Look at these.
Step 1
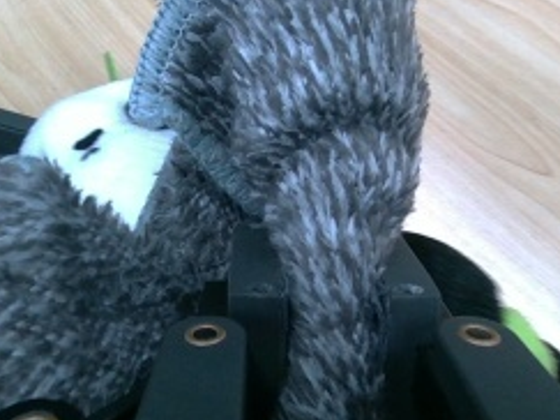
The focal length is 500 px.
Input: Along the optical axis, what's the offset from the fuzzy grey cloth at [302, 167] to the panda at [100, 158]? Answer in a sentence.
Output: Depth difference is 5.8cm.
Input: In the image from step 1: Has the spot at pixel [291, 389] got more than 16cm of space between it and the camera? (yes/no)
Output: no
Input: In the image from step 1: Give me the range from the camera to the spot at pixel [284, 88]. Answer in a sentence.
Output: The depth is 8.3cm.
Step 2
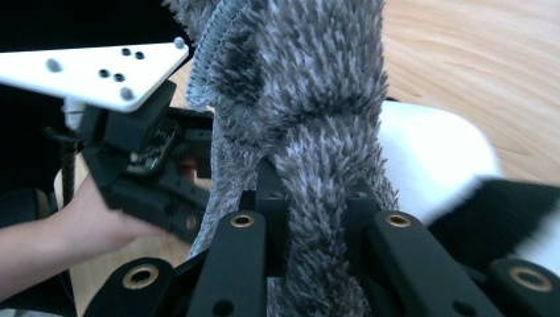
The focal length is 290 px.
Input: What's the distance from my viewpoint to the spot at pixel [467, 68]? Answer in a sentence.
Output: That's 27.6cm.
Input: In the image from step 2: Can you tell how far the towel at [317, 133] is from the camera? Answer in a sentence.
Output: It's roughly 8.0cm from the lens.
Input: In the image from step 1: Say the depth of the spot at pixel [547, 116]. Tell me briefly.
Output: About 22.5cm.
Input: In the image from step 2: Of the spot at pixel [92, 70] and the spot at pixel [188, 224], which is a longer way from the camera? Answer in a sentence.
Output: I'd go with the spot at pixel [188, 224].
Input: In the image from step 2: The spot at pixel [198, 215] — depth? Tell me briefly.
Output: 16.3cm.
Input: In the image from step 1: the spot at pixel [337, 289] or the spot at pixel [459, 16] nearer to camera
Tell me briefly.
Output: The spot at pixel [337, 289].
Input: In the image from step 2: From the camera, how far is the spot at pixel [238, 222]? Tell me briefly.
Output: Maybe 7.3cm.
